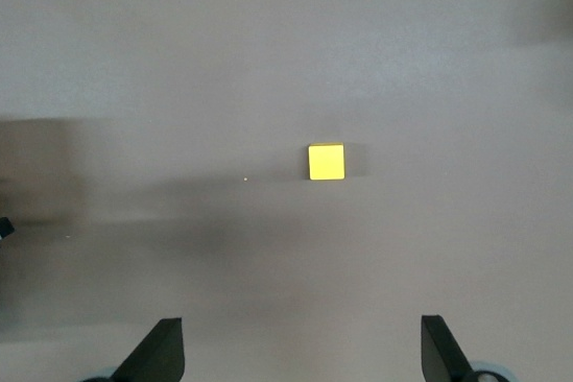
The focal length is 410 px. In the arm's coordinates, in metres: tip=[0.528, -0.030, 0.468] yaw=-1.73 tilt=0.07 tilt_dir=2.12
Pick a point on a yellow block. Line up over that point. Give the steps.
Yellow block: at (325, 157)
Spot straight below the gripper: (333, 172)
Error right in the picture ≈ -0.013 m
Error up in the picture ≈ 0.021 m
Picture right, in the arm's axes = (cos(yaw), sin(yaw)) = (cos(-1.73), sin(-1.73)) = (-0.159, -0.987)
Picture up, in the arm's axes = (-sin(yaw), cos(yaw)) = (0.987, -0.159)
Move = error right * picture right + error up * picture up = -0.013 * (-0.159, -0.987) + 0.021 * (0.987, -0.159) = (0.023, 0.009) m
Goal = tip + move = (0.528, -0.030) + (0.023, 0.009) = (0.551, -0.021) m
Length of the move = sqrt(0.023^2 + 0.009^2) = 0.025 m
Lined up already (within 0.02 m)? 0.025 >= 0.02, so no
